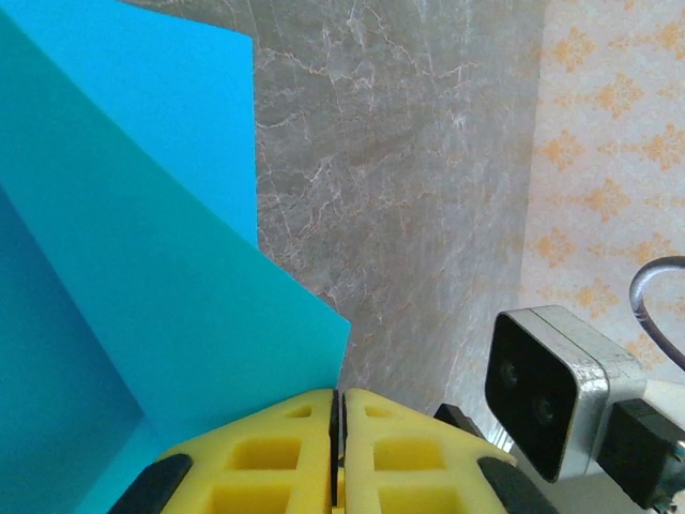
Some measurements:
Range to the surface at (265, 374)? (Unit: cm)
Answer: 8.1 centimetres
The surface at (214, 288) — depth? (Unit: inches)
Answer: 2.9 inches
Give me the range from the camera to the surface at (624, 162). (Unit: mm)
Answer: 576 millimetres
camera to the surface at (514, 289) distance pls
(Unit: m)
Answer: 0.552 metres
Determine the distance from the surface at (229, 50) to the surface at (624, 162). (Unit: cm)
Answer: 63.9 centimetres
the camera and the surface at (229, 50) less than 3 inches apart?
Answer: no
